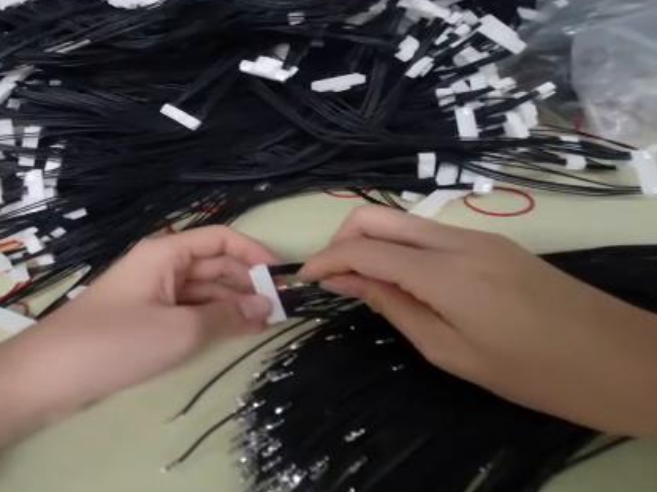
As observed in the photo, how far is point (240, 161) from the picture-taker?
1.021 feet

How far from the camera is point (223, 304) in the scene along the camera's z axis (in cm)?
22.2

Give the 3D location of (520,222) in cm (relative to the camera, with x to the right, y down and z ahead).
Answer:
(10.1, -2.0, 31.2)

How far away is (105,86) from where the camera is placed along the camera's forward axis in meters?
0.297

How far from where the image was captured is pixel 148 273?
0.651 feet

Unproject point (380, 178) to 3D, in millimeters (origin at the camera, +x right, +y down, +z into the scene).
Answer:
(33, -56, 333)

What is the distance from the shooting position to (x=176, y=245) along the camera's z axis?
0.211 metres

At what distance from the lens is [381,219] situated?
0.704 feet

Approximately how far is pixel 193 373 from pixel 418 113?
0.230m

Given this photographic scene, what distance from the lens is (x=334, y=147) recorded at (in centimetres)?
30.7

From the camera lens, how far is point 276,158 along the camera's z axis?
1.054 feet

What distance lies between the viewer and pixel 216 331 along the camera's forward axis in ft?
0.680

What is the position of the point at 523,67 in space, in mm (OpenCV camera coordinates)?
(164, -198, 438)
